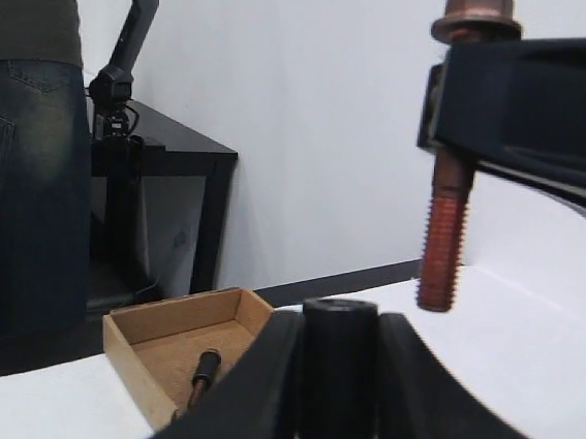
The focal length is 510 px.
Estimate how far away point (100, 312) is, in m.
1.849
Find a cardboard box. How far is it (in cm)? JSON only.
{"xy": [129, 362], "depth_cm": 43.9}
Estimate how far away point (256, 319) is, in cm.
55.8
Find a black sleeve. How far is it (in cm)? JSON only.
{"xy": [339, 390], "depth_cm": 10.9}
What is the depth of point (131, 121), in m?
1.261
